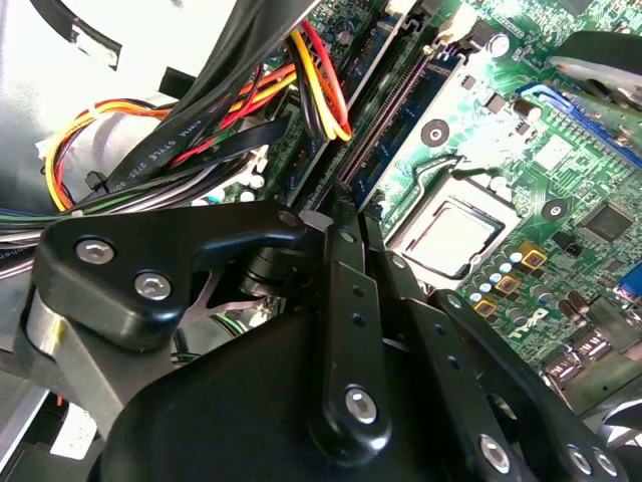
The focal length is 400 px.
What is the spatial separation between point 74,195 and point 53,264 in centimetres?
14.8

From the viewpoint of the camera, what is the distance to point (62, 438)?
125mm

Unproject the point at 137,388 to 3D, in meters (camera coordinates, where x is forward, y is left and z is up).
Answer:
(0.064, 0.029, -0.024)

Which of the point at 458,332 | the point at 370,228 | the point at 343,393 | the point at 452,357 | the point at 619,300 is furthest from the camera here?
the point at 619,300

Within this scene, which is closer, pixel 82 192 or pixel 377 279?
pixel 377 279

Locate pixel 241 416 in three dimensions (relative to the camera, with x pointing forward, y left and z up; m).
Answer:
(0.061, 0.012, -0.027)

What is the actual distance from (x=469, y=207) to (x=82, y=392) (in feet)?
0.53

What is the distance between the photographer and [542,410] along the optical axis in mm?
86

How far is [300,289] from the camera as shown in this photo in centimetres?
11.3

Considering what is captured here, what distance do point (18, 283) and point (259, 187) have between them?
14.1 centimetres

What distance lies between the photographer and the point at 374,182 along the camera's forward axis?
16.3 cm

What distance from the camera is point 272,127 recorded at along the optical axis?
122 mm

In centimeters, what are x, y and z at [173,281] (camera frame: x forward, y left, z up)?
(7.4, 2.7, -0.8)

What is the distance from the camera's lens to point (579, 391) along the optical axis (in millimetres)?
234

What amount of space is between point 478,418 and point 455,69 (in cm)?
11.6

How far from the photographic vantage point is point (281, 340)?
0.08 metres

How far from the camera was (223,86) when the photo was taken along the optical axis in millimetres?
89

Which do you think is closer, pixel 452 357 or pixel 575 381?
pixel 452 357

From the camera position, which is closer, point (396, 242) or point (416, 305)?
point (416, 305)

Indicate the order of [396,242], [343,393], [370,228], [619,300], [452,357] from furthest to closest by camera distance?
[619,300] → [396,242] → [370,228] → [452,357] → [343,393]

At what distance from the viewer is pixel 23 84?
16.6 cm

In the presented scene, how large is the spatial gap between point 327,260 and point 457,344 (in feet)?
0.12

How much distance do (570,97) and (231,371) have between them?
0.14 m
